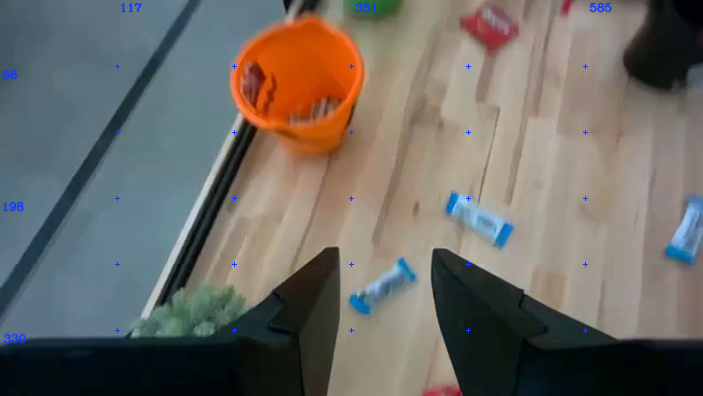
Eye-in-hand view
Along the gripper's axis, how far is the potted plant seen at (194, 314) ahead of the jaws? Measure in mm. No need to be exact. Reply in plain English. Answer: The potted plant seen at (194, 314): 203 millimeters.
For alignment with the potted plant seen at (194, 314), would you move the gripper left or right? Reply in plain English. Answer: It's left for the potted plant seen at (194, 314).
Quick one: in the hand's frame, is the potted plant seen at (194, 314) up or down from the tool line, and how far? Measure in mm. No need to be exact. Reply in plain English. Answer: Move 176 millimeters down.
